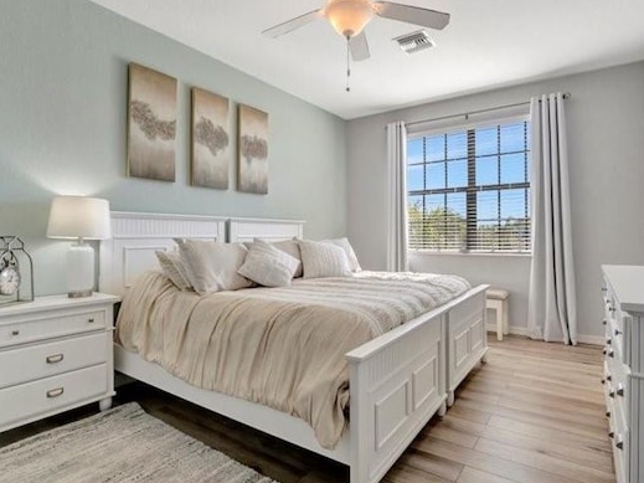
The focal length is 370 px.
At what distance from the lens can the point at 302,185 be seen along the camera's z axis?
447 cm

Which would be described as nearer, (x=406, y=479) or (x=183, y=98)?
(x=406, y=479)

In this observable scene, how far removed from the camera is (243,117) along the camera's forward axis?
3.68 m

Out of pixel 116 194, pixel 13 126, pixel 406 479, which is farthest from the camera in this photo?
pixel 116 194

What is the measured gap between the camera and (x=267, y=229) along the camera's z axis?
3.92 meters

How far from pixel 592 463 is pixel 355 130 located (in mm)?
4350

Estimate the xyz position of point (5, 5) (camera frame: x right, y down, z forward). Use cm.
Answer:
(-189, -141, 232)

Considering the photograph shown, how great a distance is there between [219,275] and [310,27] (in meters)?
2.00

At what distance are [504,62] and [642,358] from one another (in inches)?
124

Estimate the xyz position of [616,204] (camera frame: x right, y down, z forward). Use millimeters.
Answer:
(2836, -359, 3446)

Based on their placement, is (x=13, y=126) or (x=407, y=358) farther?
(x=13, y=126)

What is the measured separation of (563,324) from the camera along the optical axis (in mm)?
3601

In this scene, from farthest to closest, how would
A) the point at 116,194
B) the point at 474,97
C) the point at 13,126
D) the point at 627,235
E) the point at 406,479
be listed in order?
the point at 474,97 → the point at 627,235 → the point at 116,194 → the point at 13,126 → the point at 406,479

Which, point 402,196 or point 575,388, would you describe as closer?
point 575,388

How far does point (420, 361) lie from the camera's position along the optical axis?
1.99 meters

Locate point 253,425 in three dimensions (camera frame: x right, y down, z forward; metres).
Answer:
(-0.32, 0.89, 1.85)

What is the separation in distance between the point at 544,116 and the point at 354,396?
362cm

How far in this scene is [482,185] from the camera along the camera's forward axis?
4226mm

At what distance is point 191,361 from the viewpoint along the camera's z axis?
6.91 feet

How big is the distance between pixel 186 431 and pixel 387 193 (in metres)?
3.48

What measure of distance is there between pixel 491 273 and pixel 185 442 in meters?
3.48

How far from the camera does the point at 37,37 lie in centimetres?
245

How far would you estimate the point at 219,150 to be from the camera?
347 cm
